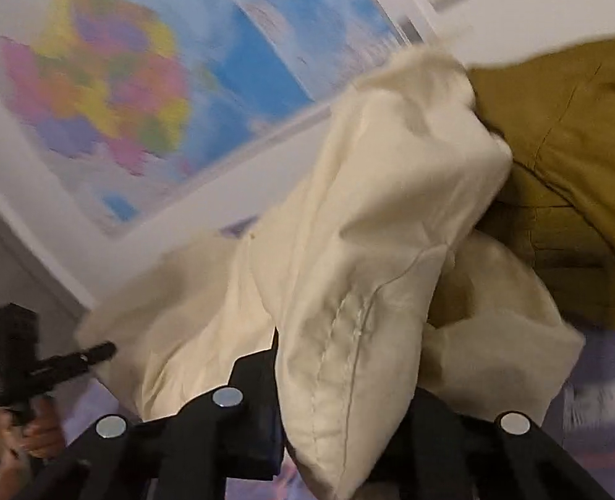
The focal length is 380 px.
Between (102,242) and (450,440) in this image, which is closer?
(450,440)

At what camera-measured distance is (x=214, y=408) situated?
0.249 ft

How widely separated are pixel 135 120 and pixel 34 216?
39.70 inches

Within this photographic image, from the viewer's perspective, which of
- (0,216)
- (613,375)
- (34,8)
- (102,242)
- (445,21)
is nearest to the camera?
(613,375)

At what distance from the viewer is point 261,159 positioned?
50.3 cm

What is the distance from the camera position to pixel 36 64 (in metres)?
0.563

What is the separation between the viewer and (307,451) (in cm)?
7.2

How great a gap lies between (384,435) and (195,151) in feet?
1.792

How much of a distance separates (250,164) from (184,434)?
0.481 metres

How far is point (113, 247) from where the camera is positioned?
986 mm

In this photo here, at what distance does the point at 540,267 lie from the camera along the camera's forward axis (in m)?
0.183

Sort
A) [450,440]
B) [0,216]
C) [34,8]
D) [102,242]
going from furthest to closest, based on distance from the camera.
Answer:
[0,216]
[102,242]
[34,8]
[450,440]

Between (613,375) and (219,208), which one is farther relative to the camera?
(219,208)

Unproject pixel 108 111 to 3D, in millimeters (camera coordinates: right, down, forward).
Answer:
(-349, -236, 571)

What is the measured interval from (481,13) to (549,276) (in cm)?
23.1

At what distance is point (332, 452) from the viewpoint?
0.229 feet

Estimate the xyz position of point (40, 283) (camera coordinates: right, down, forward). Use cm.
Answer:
(-121.9, 17.4, 143.6)

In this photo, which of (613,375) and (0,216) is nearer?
(613,375)

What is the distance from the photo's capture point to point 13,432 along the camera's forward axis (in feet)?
1.083

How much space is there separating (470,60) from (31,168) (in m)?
1.166

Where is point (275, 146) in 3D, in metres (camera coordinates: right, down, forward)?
(-0.040, -0.131, 0.475)

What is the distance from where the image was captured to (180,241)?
2.498ft

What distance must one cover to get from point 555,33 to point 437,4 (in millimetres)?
109
